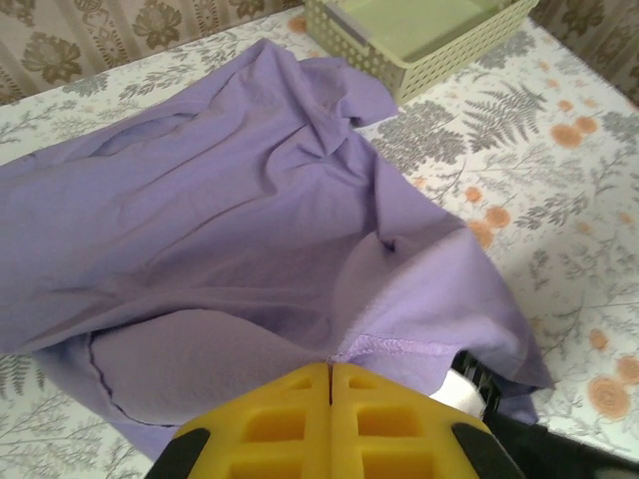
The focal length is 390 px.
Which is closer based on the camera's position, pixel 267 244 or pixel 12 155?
pixel 267 244

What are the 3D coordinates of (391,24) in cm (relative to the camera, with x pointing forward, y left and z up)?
(58.5, -10.4, 32.7)

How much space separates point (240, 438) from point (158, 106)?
1.663 feet

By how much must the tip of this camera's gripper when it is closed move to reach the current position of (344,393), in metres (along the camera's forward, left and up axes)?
(-0.019, -0.002, 0.005)

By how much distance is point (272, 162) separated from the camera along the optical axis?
44.8 cm

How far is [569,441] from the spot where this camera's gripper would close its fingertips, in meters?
0.20

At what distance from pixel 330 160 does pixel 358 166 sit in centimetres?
3.5

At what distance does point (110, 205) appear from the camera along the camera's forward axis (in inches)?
16.70

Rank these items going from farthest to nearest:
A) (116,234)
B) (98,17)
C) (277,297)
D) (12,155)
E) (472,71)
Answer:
1. (472,71)
2. (98,17)
3. (12,155)
4. (116,234)
5. (277,297)

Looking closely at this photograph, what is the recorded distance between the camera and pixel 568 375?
38.3 cm

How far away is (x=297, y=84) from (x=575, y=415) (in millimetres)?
461

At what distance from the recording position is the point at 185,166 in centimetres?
45.4

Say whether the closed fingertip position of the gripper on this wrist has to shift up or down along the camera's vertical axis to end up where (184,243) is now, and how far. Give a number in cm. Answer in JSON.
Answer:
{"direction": "up", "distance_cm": 3.0}

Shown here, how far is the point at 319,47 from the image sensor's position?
563 millimetres

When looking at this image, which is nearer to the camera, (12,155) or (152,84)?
(12,155)

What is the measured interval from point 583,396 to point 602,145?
33.5cm

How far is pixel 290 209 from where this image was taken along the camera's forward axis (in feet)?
1.42

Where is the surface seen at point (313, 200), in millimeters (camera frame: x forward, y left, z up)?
(441, 11, 45)

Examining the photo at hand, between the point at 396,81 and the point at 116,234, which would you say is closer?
the point at 116,234

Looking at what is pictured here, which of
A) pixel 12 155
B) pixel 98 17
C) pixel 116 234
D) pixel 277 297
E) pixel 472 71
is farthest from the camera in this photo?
pixel 472 71

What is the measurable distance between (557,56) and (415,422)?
69.4 centimetres

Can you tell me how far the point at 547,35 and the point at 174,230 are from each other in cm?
62.9

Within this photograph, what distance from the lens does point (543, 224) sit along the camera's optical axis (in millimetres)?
457

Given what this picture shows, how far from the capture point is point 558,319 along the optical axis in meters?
0.41

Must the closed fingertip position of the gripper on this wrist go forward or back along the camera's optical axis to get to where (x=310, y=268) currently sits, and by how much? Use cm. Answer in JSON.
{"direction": "forward", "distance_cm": 31.1}

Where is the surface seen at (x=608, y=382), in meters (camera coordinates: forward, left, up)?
(0.383, -0.284, -0.142)

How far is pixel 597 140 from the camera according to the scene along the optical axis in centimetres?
51.8
